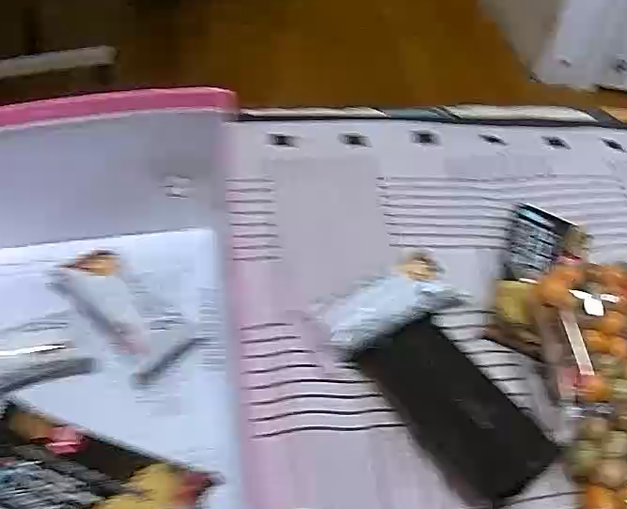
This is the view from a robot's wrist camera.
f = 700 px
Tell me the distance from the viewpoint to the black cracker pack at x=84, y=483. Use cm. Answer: 33.0 cm
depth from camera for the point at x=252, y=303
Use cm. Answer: 42.7 cm
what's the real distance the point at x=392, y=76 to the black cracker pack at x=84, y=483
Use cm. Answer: 121.4 cm
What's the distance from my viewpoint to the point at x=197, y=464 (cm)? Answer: 35.3 cm
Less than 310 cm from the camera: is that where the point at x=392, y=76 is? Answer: Yep
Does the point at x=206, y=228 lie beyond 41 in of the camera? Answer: Nope
